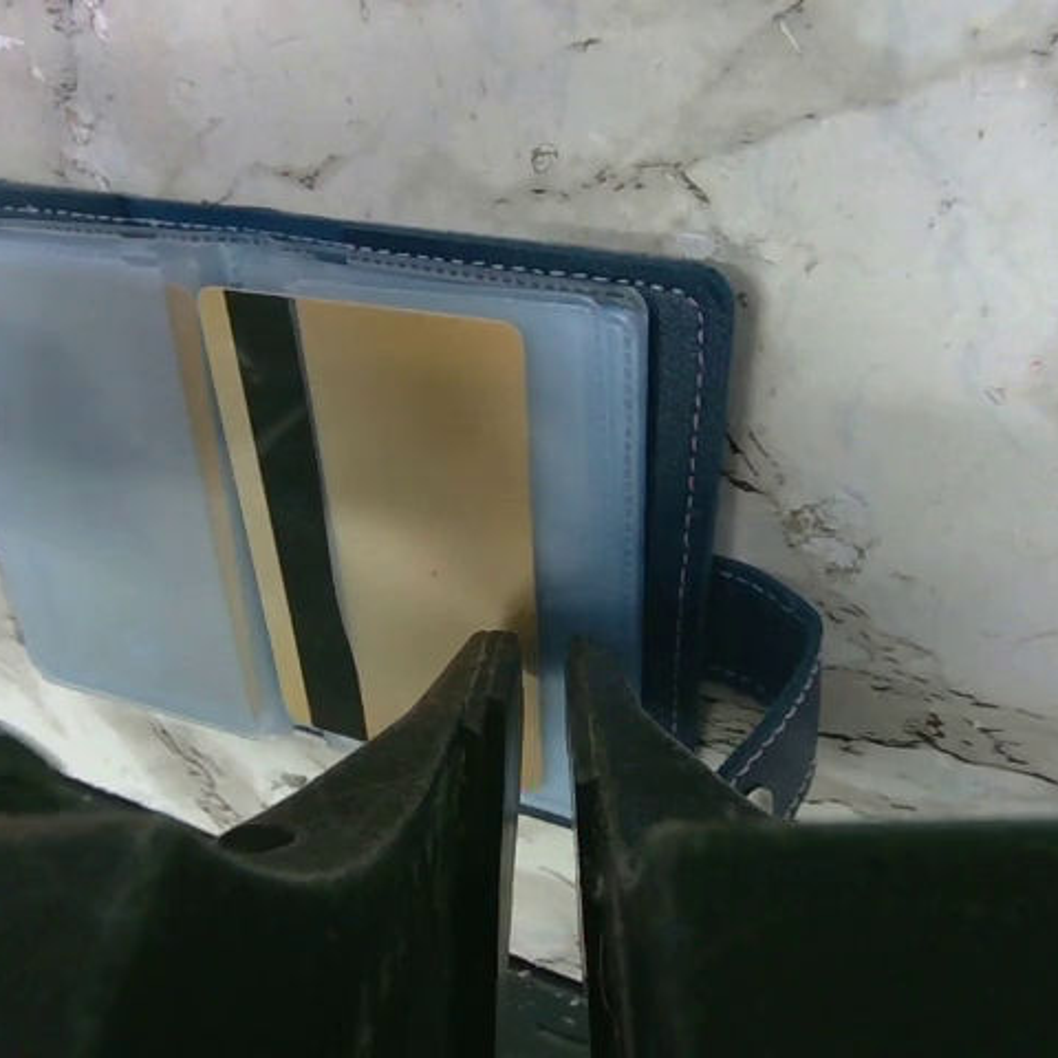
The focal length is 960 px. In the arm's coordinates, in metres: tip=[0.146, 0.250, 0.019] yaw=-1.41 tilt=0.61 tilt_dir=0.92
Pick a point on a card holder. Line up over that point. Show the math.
Card holder: at (724, 622)
Spot straight below the gripper: (571, 625)
Gap right in the picture ≈ 0.026 m
Gap up in the picture ≈ 0.008 m
Picture right, in the arm's axes = (cos(yaw), sin(yaw)) = (cos(-1.41), sin(-1.41)) = (0.160, -0.987)
Picture up, in the arm's axes = (-sin(yaw), cos(yaw)) = (0.987, 0.160)
Move = gap right * picture right + gap up * picture up = 0.026 * (0.160, -0.987) + 0.008 * (0.987, 0.160) = (0.012, -0.024) m
New position = tip + move = (0.146, 0.250) + (0.012, -0.024) = (0.158, 0.226) m
Distance to move = sqrt(0.012^2 + (-0.024)^2) = 0.027 m
Already lined up (within 0.02 m)? 0.027 >= 0.02, so no
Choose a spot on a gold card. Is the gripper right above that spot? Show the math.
Gold card: at (373, 395)
Spot straight below the gripper: (571, 625)
Gap right in the picture ≈ -0.026 m
Gap up in the picture ≈ 0.039 m
Picture right, in the arm's axes = (cos(yaw), sin(yaw)) = (cos(-1.41), sin(-1.41)) = (0.160, -0.987)
Picture up, in the arm's axes = (-sin(yaw), cos(yaw)) = (0.987, 0.160)
Move = gap right * picture right + gap up * picture up = -0.026 * (0.160, -0.987) + 0.039 * (0.987, 0.160) = (0.034, 0.032) m
New position = tip + move = (0.146, 0.250) + (0.034, 0.032) = (0.180, 0.282) m
Distance to move = sqrt(0.034^2 + 0.032^2) = 0.047 m
Lined up (within 0.02 m)? 0.047 >= 0.02, so no
